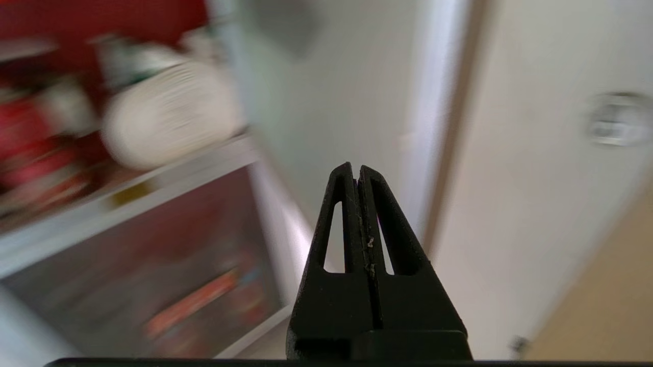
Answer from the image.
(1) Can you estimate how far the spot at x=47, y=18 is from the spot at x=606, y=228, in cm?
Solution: The distance is about 90.5 cm.
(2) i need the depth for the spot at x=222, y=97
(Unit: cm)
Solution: Depth: 72.2 cm.
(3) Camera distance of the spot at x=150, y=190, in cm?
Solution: I'd say 68.3 cm.
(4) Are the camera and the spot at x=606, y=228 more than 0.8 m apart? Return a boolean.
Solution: False
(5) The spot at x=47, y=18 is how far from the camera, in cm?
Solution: The spot at x=47, y=18 sits about 58.8 cm away.
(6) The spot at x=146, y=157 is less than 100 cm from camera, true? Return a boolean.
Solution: True
